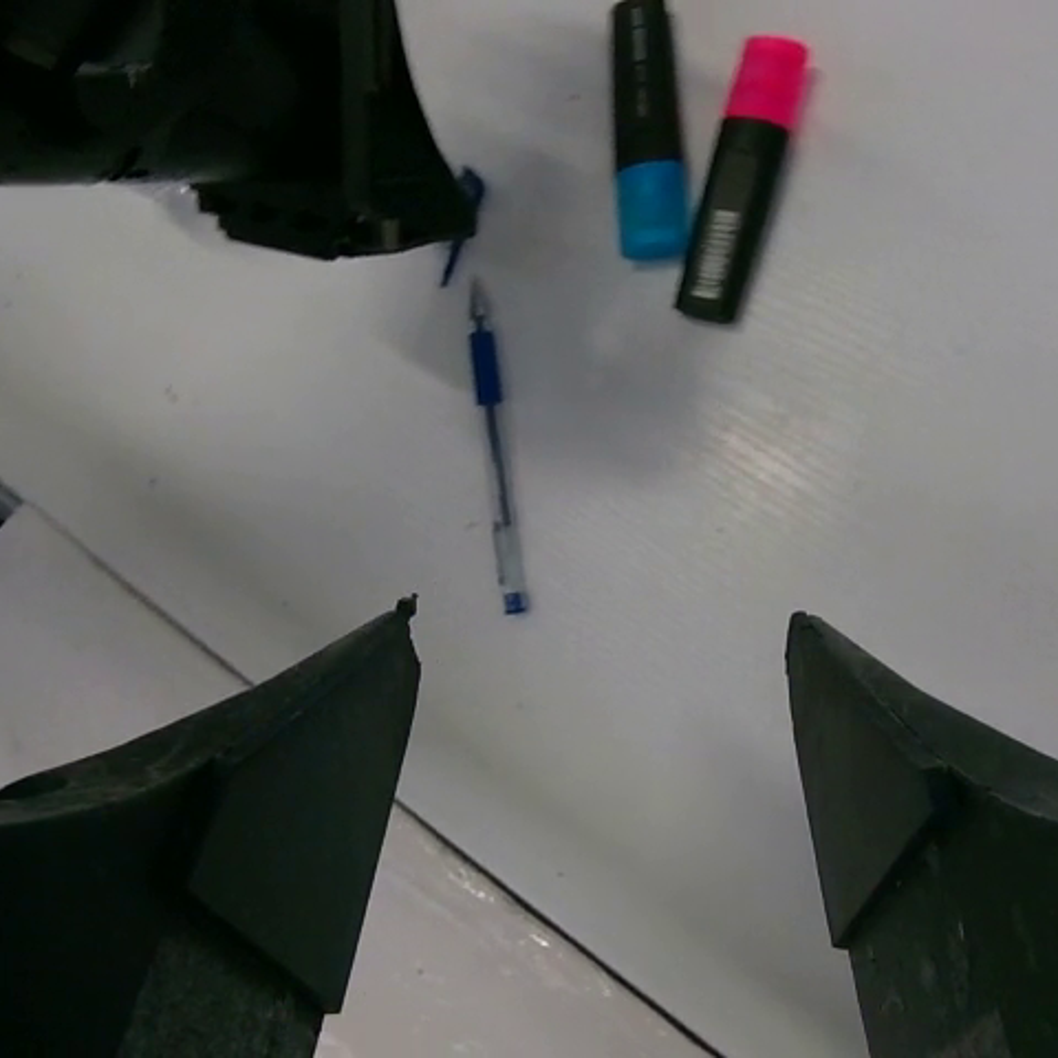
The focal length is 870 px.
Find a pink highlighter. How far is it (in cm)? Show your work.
Pixel: (772, 78)
Edges: (711, 170), (775, 187)
Apparent size = √((775 − 711)² + (187 − 170)²) = 66 px
Physical size ≈ 2.4 cm
Distance = focal length × physical size ÷ apparent size = 870 × 2.4 ÷ 66 = 31.6 cm
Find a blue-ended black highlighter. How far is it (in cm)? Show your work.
Pixel: (653, 214)
Edges: (613, 131), (679, 128)
Apparent size = √((679 − 613)² + (131 − 128)²) = 66 px
Physical size ≈ 2.5 cm
Distance = focal length × physical size ÷ apparent size = 870 × 2.5 ÷ 66 = 33.0 cm
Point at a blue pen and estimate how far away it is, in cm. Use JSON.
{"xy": [483, 340], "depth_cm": 34.3}
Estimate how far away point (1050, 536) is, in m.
0.29
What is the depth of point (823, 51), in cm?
32.4
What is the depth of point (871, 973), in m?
0.10
